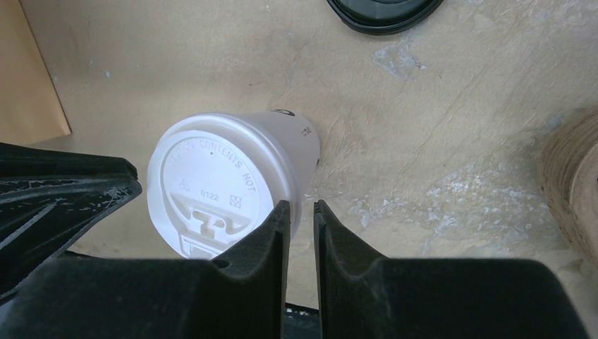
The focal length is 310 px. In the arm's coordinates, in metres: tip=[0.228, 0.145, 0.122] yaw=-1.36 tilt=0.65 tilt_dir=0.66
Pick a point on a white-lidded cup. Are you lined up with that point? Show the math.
White-lidded cup: at (233, 162)
Where the gripper would land, going straight down: (346, 150)
Offset right in the image ~ -0.031 m
Offset up in the image ~ 0.021 m, after correcting for the viewing angle (in raw pixels, the point is below the landing spot)
Image right, in the arm's axes = (cos(yaw), sin(yaw)) = (cos(-1.36), sin(-1.36)) = (0.209, -0.978)
Image up, in the arm's axes = (-sin(yaw), cos(yaw)) = (0.978, 0.209)
Move = offset right * image right + offset up * image up = -0.031 * (0.209, -0.978) + 0.021 * (0.978, 0.209) = (0.014, 0.035) m
Target = tip + move = (0.228, 0.145) + (0.014, 0.035) = (0.242, 0.180) m
Length of the move = sqrt(0.014**2 + 0.035**2) = 0.038 m
Lined up (within 0.02 m)? 0.038 >= 0.02, so no
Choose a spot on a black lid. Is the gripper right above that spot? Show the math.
Black lid: at (374, 17)
Where the gripper would land, going straight down: (346, 150)
Offset right in the image ~ 0.019 m
Offset up in the image ~ 0.095 m
Image right, in the arm's axes = (cos(yaw), sin(yaw)) = (cos(-1.36), sin(-1.36)) = (0.209, -0.978)
Image up, in the arm's axes = (-sin(yaw), cos(yaw)) = (0.978, 0.209)
Move = offset right * image right + offset up * image up = 0.019 * (0.209, -0.978) + 0.095 * (0.978, 0.209) = (0.097, 0.001) m
Target = tip + move = (0.228, 0.145) + (0.097, 0.001) = (0.325, 0.146) m
Length of the move = sqrt(0.097**2 + 0.001**2) = 0.097 m
Lined up (within 0.02 m)? 0.097 >= 0.02, so no
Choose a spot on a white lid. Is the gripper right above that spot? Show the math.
White lid: at (210, 203)
Where the gripper would land, going straight down: (346, 150)
Offset right in the image ~ -0.048 m
Offset up in the image ~ -0.003 m
Image right, in the arm's axes = (cos(yaw), sin(yaw)) = (cos(-1.36), sin(-1.36)) = (0.209, -0.978)
Image up, in the arm's axes = (-sin(yaw), cos(yaw)) = (0.978, 0.209)
Move = offset right * image right + offset up * image up = -0.048 * (0.209, -0.978) + (-0.003) * (0.978, 0.209) = (-0.013, 0.046) m
Target = tip + move = (0.228, 0.145) + (-0.013, 0.046) = (0.215, 0.191) m
Length of the move = sqrt((-0.013)**2 + 0.046**2) = 0.048 m
Lined up (within 0.02 m)? 0.048 >= 0.02, so no
